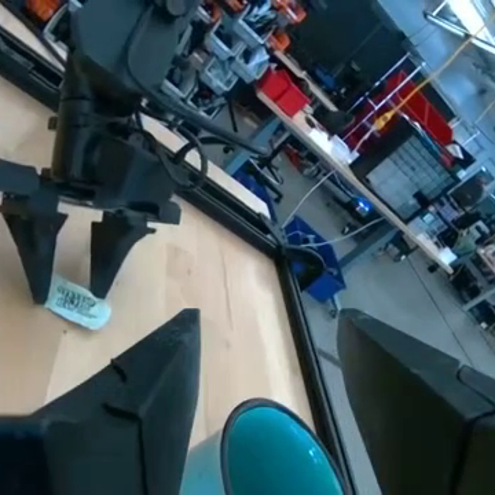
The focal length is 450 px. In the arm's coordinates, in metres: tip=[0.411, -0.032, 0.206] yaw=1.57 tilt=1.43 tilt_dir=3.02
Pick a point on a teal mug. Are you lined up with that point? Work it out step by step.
Teal mug: at (264, 458)
Where the gripper would land, going straight down: below the picture
Gap right in the picture ≈ 0.150 m
Gap up in the picture ≈ 0.104 m
Picture right, in the arm's axes = (cos(yaw), sin(yaw)) = (cos(1.57), sin(1.57)) = (0.001, 1.000)
Picture up, in the arm's axes = (-sin(yaw), cos(yaw)) = (-1.000, 0.001)
Move = gap right × picture right + gap up × picture up = 0.150 × (0.001, 1.000) + 0.104 × (-1.000, 0.001) = (-0.104, 0.150) m
Target = tip + move = (0.411, -0.032) + (-0.104, 0.150) = (0.307, 0.118) m
Length of the move = √((-0.104)² + 0.150²) = 0.183 m
Lined up (within 0.02 m)? 0.183 ≥ 0.02, so no
